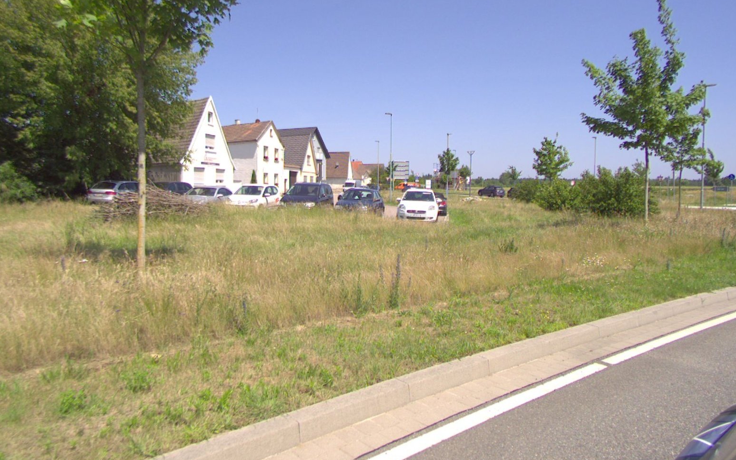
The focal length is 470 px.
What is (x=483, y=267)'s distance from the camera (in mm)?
8050

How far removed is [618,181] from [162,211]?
64.1 ft

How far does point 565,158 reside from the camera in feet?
138

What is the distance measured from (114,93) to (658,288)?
856 inches

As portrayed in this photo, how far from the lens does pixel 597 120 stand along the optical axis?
1637cm

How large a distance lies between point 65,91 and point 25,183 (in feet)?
14.7

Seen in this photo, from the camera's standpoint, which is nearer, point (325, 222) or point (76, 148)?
point (325, 222)

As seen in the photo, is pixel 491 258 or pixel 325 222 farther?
pixel 325 222

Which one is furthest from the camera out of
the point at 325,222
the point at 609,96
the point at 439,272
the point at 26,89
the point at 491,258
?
the point at 26,89

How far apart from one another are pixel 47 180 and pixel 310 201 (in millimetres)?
14071

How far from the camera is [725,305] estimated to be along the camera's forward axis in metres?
7.43

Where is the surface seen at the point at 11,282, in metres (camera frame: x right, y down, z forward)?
(-3.93, 0.57, 4.94)

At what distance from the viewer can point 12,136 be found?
20428 millimetres

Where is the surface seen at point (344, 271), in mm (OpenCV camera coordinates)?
(-343, 565, 6701)

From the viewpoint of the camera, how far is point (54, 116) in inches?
800

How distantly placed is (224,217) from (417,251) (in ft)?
21.8

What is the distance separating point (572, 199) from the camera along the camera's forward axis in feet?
89.4

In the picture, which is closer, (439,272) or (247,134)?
(439,272)

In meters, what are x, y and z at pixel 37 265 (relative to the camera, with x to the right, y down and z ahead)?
(-3.84, 0.40, 5.21)

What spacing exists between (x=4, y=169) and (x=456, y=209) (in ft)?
83.9

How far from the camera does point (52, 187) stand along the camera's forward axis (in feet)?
68.6

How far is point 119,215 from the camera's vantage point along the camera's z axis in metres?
11.8

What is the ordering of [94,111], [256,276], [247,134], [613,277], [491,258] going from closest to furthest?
[256,276]
[613,277]
[491,258]
[94,111]
[247,134]
